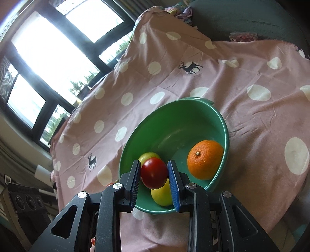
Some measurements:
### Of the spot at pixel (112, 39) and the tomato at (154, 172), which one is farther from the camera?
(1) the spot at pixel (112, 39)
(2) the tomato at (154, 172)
1

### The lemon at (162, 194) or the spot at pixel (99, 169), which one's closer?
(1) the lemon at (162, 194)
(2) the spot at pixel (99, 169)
1

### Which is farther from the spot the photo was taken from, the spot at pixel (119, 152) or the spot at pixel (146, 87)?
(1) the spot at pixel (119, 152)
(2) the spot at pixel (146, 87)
2

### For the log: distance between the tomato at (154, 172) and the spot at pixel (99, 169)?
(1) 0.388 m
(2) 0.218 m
1

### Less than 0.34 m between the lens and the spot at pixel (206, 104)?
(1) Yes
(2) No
1

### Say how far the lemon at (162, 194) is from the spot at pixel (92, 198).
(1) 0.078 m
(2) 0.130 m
2

